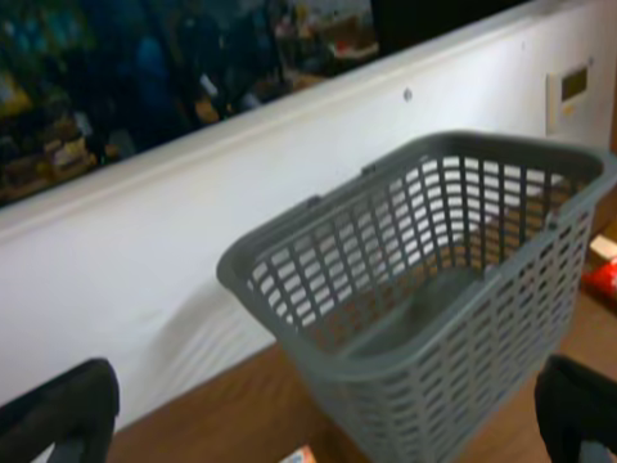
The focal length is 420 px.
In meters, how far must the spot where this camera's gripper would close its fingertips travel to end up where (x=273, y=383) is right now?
0.635

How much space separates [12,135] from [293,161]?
1.761 metres

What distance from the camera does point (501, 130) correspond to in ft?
2.681

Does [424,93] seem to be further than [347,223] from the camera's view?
Yes

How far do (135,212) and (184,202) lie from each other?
0.067m

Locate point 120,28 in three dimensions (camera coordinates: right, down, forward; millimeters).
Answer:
(-828, -894, 1884)

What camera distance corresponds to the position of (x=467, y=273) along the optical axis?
712 millimetres

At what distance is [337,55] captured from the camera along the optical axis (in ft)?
7.054

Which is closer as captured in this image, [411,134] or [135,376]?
[135,376]

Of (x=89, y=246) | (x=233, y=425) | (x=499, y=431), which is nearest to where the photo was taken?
(x=499, y=431)

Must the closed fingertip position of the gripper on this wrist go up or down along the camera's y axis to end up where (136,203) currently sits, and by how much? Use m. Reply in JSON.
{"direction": "up", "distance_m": 0.072}

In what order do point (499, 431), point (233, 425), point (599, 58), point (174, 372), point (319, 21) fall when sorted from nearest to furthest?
point (499, 431) < point (233, 425) < point (174, 372) < point (599, 58) < point (319, 21)

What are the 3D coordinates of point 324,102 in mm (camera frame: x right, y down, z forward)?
(26, -201, 650)

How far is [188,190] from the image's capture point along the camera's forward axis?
61.4cm

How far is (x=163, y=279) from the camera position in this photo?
645 mm

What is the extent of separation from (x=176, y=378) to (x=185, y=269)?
203 millimetres

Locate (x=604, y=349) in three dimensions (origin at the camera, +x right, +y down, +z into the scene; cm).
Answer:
(41.6, 16.5, 55.5)

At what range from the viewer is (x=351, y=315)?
25.90 inches

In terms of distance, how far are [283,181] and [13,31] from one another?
5.697 feet

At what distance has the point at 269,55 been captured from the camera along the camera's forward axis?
2.168 meters

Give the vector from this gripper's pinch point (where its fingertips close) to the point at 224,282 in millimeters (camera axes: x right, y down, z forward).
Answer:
(-98, 22, 375)

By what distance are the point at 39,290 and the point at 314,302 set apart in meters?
0.373

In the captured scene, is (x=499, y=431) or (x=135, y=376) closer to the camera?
(x=499, y=431)

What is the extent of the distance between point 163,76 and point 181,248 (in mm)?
1644

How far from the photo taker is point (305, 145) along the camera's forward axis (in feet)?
2.169

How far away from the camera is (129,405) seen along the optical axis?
69.6cm

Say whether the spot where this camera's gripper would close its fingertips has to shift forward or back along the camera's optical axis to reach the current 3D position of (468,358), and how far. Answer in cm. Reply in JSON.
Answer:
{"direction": "forward", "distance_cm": 29.9}
